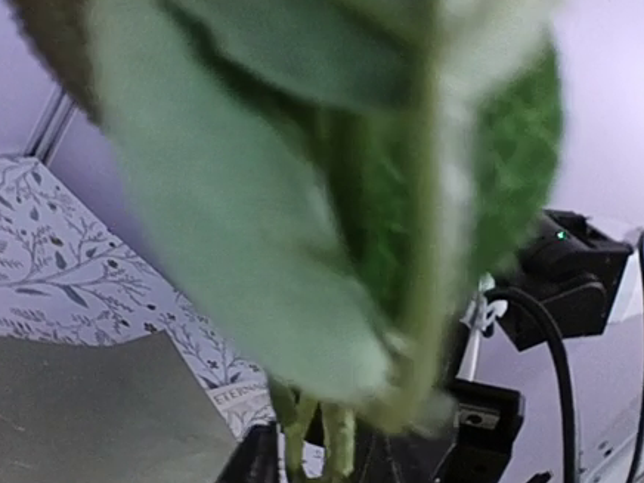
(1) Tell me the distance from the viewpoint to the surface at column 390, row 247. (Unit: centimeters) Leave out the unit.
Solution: 7.0
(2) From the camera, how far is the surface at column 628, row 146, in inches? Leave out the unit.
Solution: 20.6
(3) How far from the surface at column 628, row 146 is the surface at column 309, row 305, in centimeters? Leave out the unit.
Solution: 59.7
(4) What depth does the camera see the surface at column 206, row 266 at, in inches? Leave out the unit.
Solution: 2.9
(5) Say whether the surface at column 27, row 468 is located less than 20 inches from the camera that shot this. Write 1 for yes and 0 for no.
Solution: 1
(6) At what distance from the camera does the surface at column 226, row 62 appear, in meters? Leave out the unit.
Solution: 0.064
